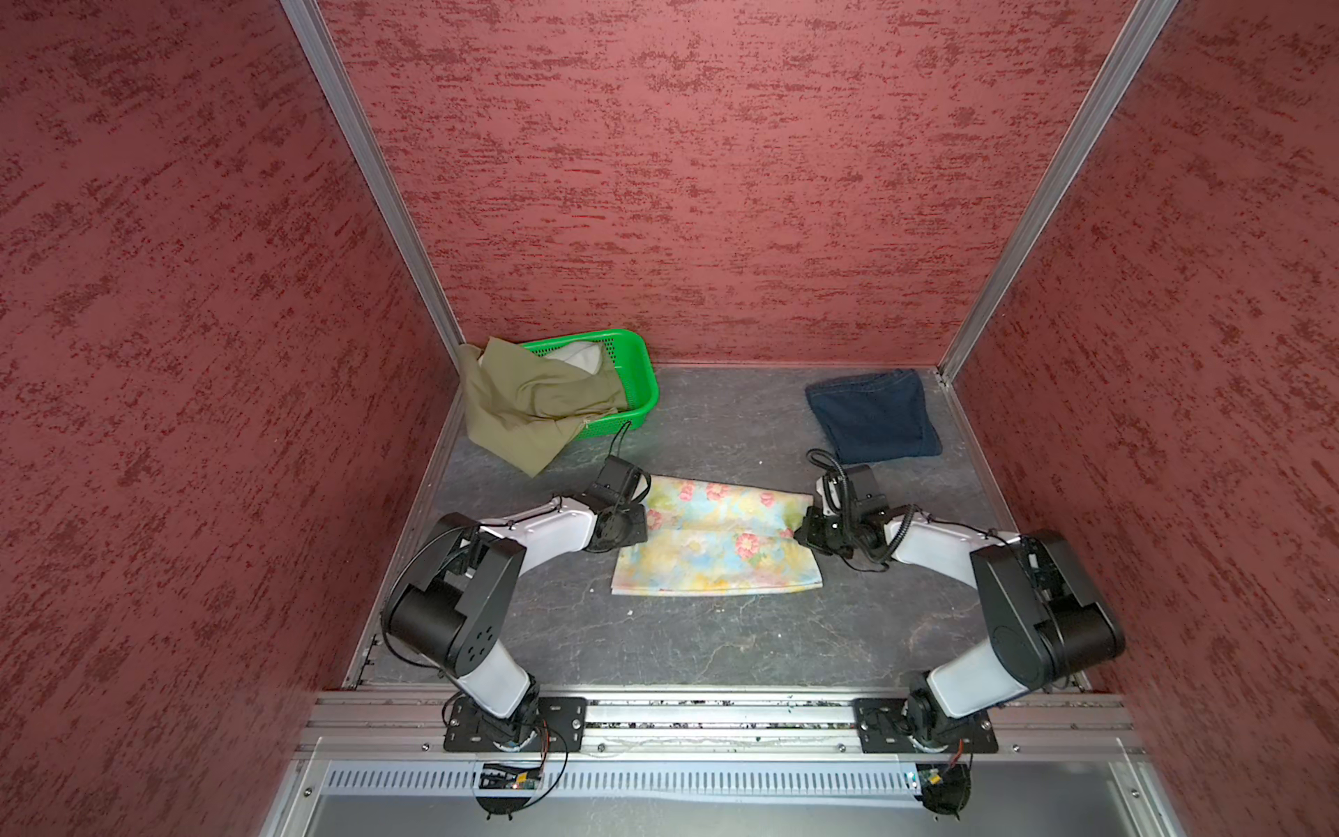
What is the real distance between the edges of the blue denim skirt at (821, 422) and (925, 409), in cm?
22.1
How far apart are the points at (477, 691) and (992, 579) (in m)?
0.554
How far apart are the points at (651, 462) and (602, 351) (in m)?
0.281
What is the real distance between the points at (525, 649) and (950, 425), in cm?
98.5
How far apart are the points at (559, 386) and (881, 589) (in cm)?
78.7
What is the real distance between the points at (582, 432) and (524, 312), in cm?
34.9
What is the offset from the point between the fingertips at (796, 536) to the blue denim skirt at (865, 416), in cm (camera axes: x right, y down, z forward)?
19.2, -22.5, 17.0
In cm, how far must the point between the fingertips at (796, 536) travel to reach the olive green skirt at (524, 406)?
65.2
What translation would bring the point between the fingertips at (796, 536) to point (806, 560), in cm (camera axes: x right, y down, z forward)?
0.5, 2.9, -6.1
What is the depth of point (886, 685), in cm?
79.8
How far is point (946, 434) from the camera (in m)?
1.126
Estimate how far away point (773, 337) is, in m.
1.200
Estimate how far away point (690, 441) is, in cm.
110.4
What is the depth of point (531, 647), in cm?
83.1
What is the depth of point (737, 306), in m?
1.133
